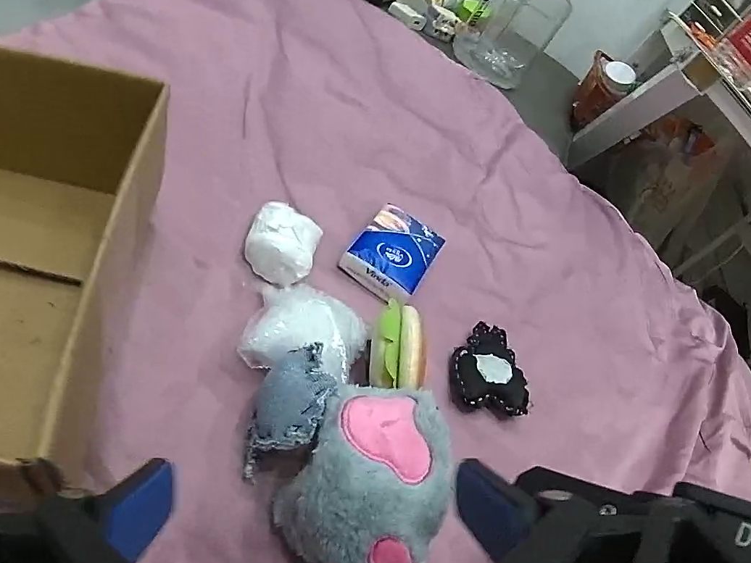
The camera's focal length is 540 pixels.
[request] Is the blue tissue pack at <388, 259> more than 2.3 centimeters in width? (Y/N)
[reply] Y
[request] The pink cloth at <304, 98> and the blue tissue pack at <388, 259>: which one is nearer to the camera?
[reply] the blue tissue pack
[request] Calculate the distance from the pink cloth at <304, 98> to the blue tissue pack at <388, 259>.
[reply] 17.3 centimeters
